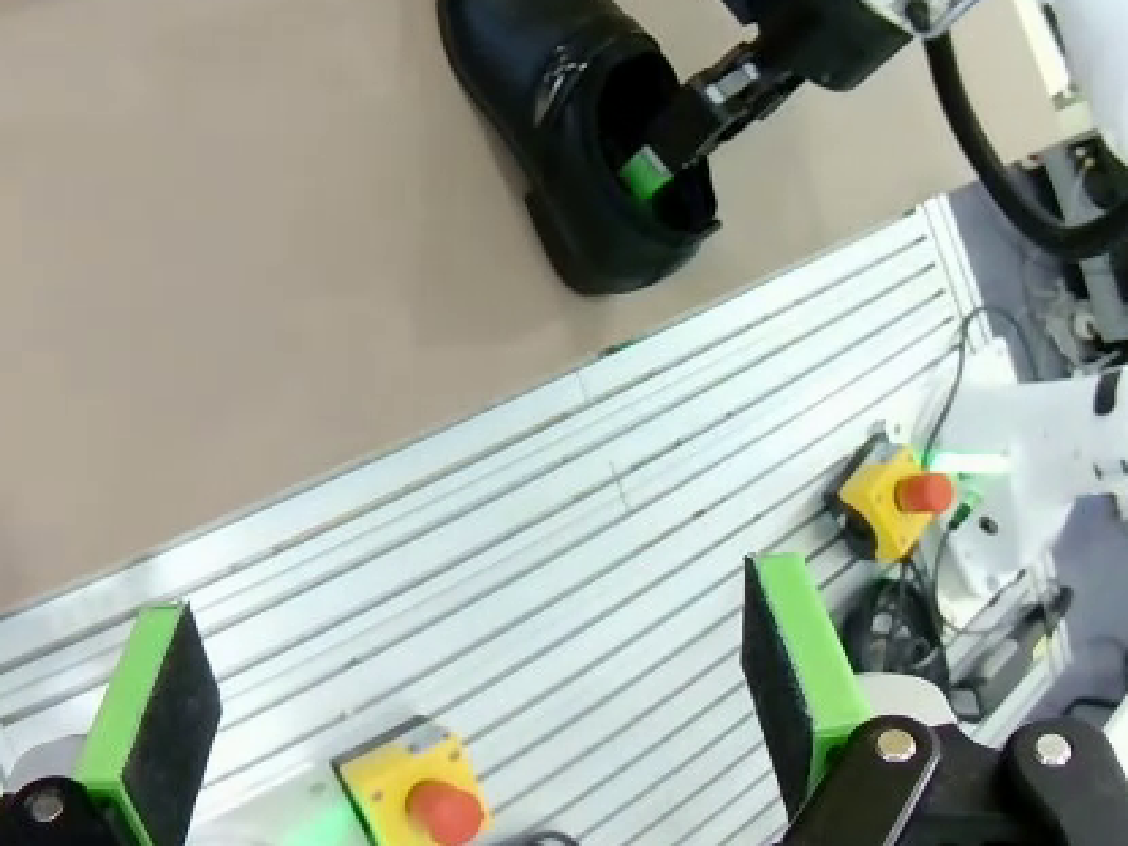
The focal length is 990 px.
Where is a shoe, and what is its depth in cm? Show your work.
Pixel: (569, 77)
Endpoints: (487, 116), (646, 34)
Size in the image = √((646 − 487)² + (116 − 34)²) = 179 px
Physical size ≈ 10.0 cm
Distance from the camera = focal length × physical size ÷ size in the image = 990 × 10.0 ÷ 179 = 55.3 cm
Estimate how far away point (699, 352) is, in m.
0.796
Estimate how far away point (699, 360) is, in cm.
79.5
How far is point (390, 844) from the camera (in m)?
0.547
